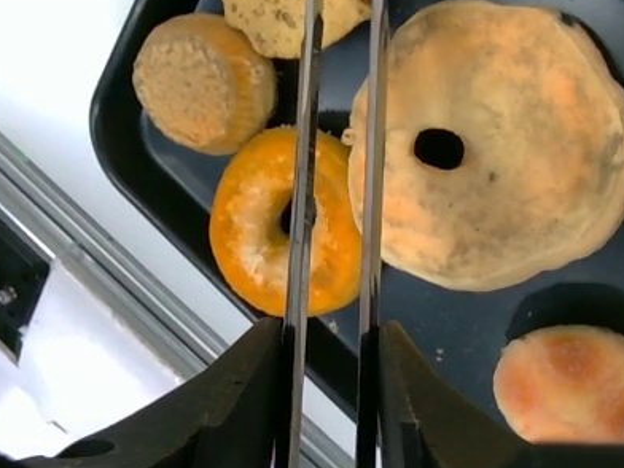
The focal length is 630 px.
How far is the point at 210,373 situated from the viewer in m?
0.107

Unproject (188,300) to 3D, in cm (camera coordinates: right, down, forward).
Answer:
(-7.4, 4.0, 38.3)

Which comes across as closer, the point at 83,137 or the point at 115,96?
the point at 115,96

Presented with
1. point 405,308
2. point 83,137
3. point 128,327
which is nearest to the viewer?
point 405,308

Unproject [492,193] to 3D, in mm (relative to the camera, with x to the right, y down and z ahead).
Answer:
(65, -14, 220)

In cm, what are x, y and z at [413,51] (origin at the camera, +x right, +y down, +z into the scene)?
(3.8, -6.8, 23.2)

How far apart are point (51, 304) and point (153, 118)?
0.200 meters

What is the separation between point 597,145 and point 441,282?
0.077 meters

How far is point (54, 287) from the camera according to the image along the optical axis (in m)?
0.426

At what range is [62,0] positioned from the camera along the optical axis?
349mm

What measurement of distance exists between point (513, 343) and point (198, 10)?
0.710ft

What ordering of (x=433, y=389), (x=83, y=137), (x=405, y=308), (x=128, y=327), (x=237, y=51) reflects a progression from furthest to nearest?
(x=128, y=327) > (x=83, y=137) > (x=405, y=308) > (x=237, y=51) > (x=433, y=389)

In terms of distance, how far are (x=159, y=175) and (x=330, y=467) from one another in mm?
200

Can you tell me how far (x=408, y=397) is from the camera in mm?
94

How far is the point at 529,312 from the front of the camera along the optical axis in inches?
11.05

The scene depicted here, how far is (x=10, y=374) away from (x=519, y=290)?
409mm

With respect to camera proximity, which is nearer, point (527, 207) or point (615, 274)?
point (527, 207)

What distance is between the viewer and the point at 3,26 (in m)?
0.377

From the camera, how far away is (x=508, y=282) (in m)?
0.232

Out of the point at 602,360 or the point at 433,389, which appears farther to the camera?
the point at 602,360

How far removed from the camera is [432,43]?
0.228 metres

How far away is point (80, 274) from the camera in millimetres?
416

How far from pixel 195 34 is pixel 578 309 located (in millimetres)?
207
